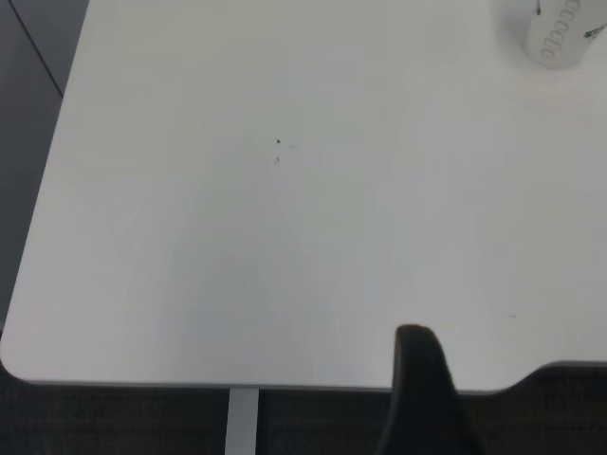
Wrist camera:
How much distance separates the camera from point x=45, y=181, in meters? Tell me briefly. Along the camera's viewing axis, point x=45, y=181 is 0.535m out.
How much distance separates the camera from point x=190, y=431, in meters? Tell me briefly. Along the camera's viewing axis, point x=190, y=431 is 1.304m out.
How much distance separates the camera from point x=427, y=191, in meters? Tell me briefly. Along the camera's viewing axis, point x=427, y=191 is 0.532m out.
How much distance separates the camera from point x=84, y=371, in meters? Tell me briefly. Along the camera's viewing axis, point x=84, y=371 is 0.460m out.
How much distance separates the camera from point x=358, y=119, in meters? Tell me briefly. Along the camera's viewing axis, point x=358, y=119 is 0.566m out.
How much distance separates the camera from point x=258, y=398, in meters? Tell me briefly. Along the camera's viewing axis, point x=258, y=398 is 1.316m out.
